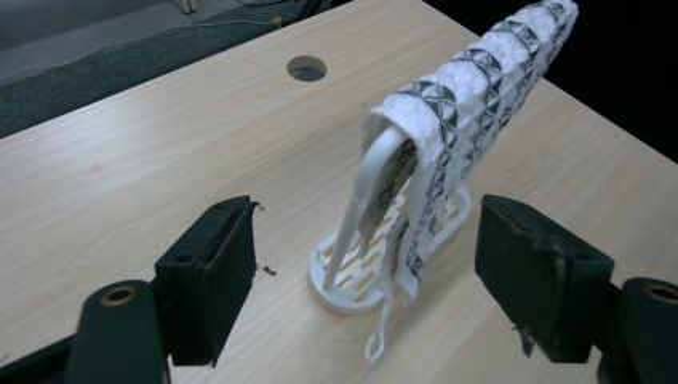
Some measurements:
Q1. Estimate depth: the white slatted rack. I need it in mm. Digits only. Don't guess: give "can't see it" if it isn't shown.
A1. 279

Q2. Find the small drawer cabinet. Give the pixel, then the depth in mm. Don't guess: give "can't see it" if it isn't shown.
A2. can't see it

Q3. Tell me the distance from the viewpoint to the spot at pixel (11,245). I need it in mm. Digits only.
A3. 276

